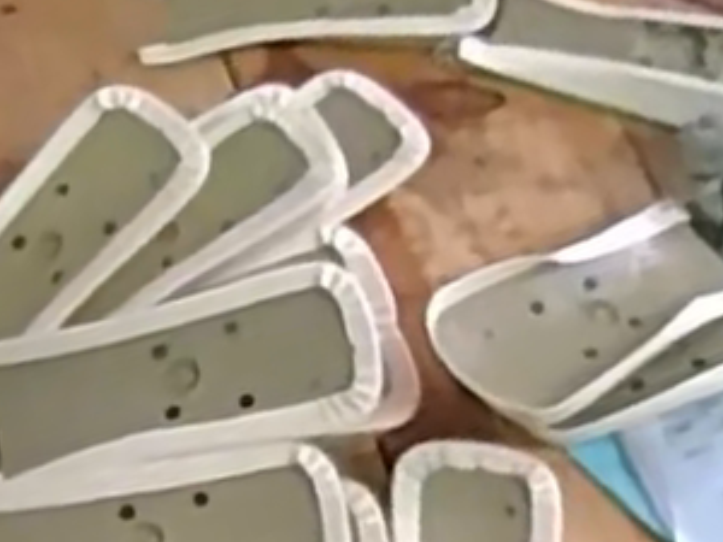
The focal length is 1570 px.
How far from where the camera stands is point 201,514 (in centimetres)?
41.7

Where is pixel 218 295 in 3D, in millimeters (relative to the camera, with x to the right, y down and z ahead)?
(-39, 6, 431)

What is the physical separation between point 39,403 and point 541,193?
184 mm

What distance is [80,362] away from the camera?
1.409 ft

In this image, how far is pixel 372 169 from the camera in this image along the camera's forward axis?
50.0 cm

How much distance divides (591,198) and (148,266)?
0.511ft

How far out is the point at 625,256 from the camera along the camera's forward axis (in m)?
0.482

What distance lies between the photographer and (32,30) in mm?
531

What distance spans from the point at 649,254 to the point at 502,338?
66 millimetres

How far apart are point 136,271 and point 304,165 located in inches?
2.32

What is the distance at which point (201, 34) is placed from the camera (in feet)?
1.746

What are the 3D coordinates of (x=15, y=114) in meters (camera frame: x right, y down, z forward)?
(-0.112, -0.051, 0.505)

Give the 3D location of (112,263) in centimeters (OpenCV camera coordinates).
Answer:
(-7.1, -0.2, 44.4)

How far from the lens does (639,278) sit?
18.75 inches

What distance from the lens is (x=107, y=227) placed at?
0.447 m

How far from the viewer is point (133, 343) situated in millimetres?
430

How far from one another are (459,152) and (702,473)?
0.426 feet
